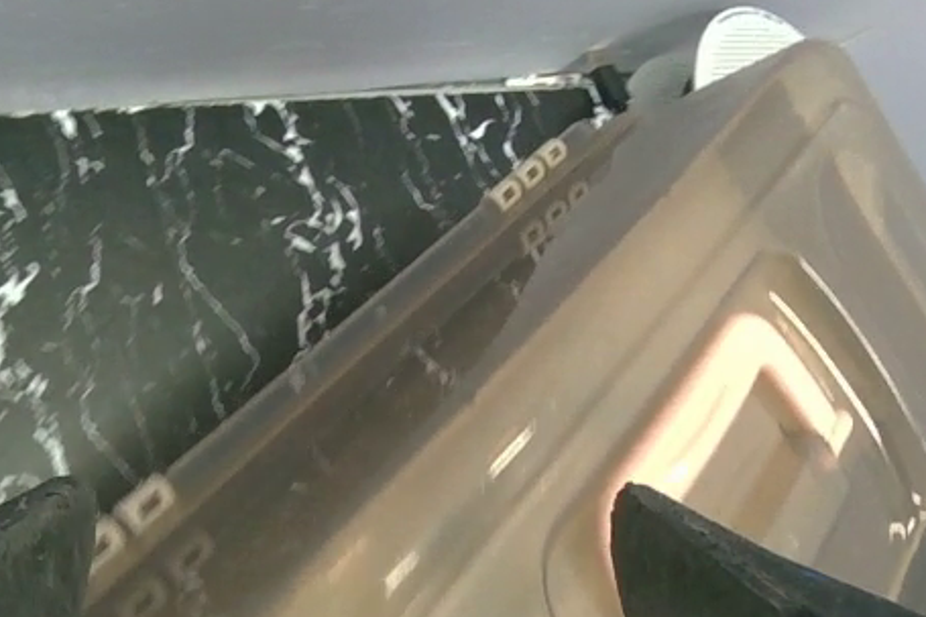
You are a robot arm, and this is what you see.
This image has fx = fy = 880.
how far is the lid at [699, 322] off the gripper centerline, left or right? It comes to 9.9 centimeters right.
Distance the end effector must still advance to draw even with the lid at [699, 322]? Roughly 9.4 centimeters.
